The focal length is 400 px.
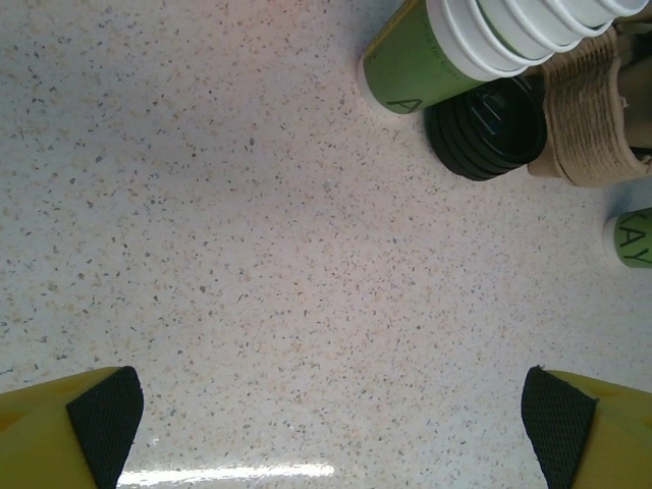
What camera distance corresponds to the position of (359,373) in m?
0.30

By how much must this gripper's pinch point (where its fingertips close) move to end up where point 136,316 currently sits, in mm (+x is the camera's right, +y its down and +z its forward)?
(-112, 8, 137)

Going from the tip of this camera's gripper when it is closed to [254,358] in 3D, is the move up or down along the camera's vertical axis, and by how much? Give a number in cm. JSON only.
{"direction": "down", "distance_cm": 4.1}

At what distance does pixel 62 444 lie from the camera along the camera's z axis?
0.225 feet

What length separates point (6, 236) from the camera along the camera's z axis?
205 millimetres

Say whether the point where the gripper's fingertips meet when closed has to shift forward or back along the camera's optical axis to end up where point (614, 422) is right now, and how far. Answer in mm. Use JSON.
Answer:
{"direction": "back", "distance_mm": 28}

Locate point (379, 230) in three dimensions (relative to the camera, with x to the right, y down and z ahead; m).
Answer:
(0.043, -0.011, 0.318)

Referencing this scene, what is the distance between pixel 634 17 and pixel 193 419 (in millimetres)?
451

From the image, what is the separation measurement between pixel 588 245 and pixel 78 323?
0.50 m

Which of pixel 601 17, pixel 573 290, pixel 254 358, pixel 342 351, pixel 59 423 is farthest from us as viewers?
pixel 573 290

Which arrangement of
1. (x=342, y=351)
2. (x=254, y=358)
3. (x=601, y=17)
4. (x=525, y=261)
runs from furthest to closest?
(x=525, y=261) > (x=342, y=351) > (x=254, y=358) > (x=601, y=17)

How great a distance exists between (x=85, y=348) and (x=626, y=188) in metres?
0.61

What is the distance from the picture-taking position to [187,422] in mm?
237

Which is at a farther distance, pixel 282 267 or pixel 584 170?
pixel 584 170

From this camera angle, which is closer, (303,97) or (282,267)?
(282,267)

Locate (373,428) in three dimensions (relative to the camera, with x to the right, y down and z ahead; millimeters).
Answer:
(36, 139, 298)

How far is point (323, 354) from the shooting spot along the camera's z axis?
0.932 ft

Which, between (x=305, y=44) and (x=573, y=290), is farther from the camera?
(x=573, y=290)

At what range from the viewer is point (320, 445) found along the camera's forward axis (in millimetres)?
276

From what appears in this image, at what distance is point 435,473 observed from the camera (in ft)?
1.05

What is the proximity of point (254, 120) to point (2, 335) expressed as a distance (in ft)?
0.63

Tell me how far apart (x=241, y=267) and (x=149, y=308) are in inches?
2.41

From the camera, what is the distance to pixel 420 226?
33.8cm

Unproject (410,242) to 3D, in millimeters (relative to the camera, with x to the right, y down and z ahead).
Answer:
(70, -1, 331)

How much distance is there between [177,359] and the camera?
0.782 ft

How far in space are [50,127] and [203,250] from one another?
0.352 ft

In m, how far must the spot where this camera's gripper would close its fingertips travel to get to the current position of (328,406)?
0.21
